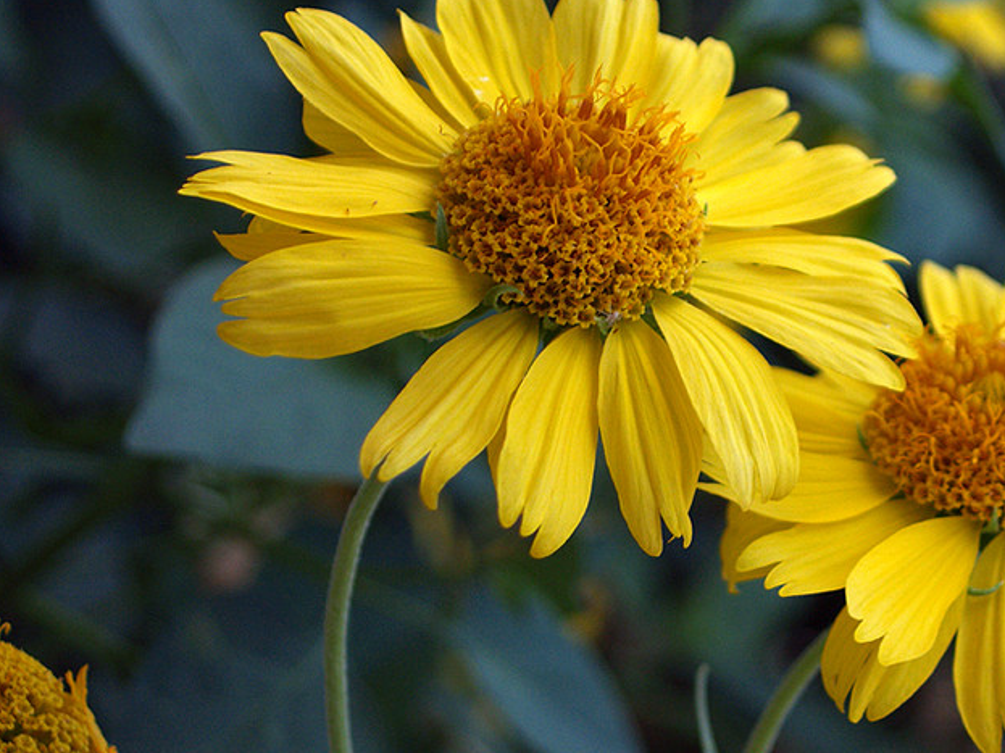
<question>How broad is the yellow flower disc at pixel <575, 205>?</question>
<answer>1.7 centimeters.</answer>
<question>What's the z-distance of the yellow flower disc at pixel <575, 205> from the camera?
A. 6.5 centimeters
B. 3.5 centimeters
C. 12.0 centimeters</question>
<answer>C</answer>
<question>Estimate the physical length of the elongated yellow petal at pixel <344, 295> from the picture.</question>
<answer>1.5 centimeters.</answer>
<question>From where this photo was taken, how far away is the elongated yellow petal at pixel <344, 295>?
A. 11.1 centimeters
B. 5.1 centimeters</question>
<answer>A</answer>
